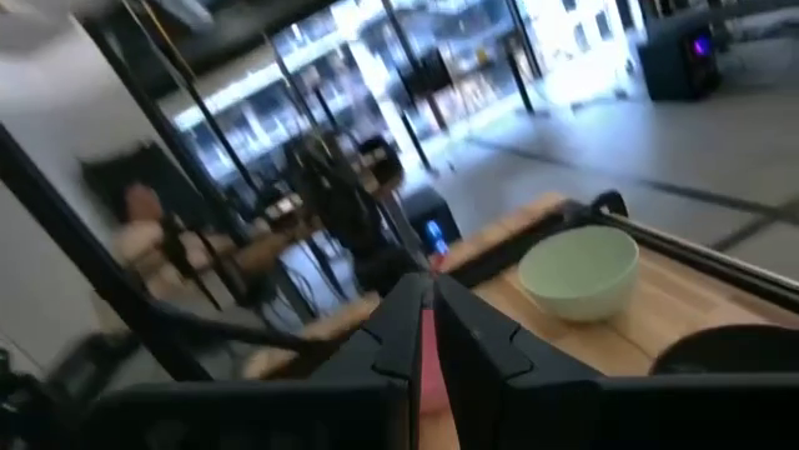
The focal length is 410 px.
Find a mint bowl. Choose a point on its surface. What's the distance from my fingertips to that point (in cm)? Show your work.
Where the fingertips would meet: at (436, 293), depth: about 10.9 cm
Mint bowl: at (578, 271), depth: about 57.5 cm
Forward = object depth - fingertip depth = 57.5 - 10.9 = 46.6 cm
Right of the fingertips: about 24.8 cm
Down from the fingertips: about 4.9 cm
Total distance = sqrt(forward^2 + right^2 + down^2) = sqrt(46.6^2 + 24.8^2 + 4.9^2) = 53.0 cm
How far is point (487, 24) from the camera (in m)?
4.206
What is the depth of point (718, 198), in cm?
198.8
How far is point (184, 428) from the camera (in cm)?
3.5
